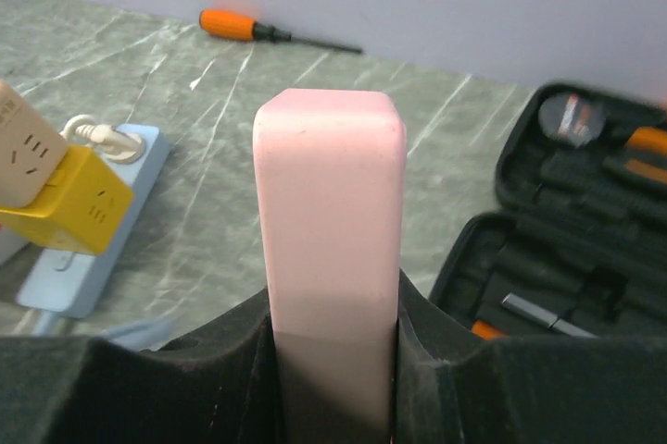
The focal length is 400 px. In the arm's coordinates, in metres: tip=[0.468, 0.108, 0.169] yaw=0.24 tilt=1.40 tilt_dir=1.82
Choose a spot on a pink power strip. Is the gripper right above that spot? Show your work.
Pink power strip: at (328, 133)
Going straight down, the gripper lands at: (345, 270)
Gap right in the image ≈ 0.005 m (measured parallel to the ground, though from here the point appears left of the landing spot)
Gap up in the image ≈ -0.009 m (measured parallel to the ground, though from here the point appears above the landing spot)
Image right, in the arm's axes = (cos(yaw), sin(yaw)) = (cos(0.24), sin(0.24)) = (0.971, 0.238)
Image up, in the arm's axes = (-sin(yaw), cos(yaw)) = (-0.238, 0.971)
Move = gap right · image right + gap up · image up = 0.005 · (0.971, 0.238) + (-0.009) · (-0.238, 0.971) = (0.007, -0.008) m
Target = tip + move = (0.468, 0.108) + (0.007, -0.008) = (0.475, 0.100) m
Distance to move = √(0.007² + (-0.008)²) = 0.011 m
Lined up (within 0.02 m)? 0.011 < 0.02, so yes
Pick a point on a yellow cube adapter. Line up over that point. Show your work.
Yellow cube adapter: at (69, 221)
Going straight down, the gripper lands at: (345, 270)
Gap right in the image ≈ -0.195 m
Gap up in the image ≈ 0.073 m
Image right, in the arm's axes = (cos(yaw), sin(yaw)) = (cos(0.24), sin(0.24)) = (0.971, 0.238)
Image up, in the arm's axes = (-sin(yaw), cos(yaw)) = (-0.238, 0.971)
Move = gap right · image right + gap up · image up = -0.195 · (0.971, 0.238) + 0.073 · (-0.238, 0.971) = (-0.207, 0.024) m
Target = tip + move = (0.468, 0.108) + (-0.207, 0.024) = (0.261, 0.132) m
Distance to move = √((-0.207)² + 0.024²) = 0.208 m
Lined up to begin with (within 0.02 m)? 0.208 ≥ 0.02, so no
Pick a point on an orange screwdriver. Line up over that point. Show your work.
Orange screwdriver: at (230, 25)
Going straight down, the gripper lands at: (345, 270)
Gap right in the image ≈ -0.147 m
Gap up in the image ≈ 0.348 m
Image right, in the arm's axes = (cos(yaw), sin(yaw)) = (cos(0.24), sin(0.24)) = (0.971, 0.238)
Image up, in the arm's axes = (-sin(yaw), cos(yaw)) = (-0.238, 0.971)
Move = gap right · image right + gap up · image up = -0.147 · (0.971, 0.238) + 0.348 · (-0.238, 0.971) = (-0.226, 0.303) m
Target = tip + move = (0.468, 0.108) + (-0.226, 0.303) = (0.242, 0.411) m
Distance to move = √((-0.226)² + 0.303²) = 0.378 m
Lined up to begin with (within 0.02 m)? 0.378 ≥ 0.02, so no
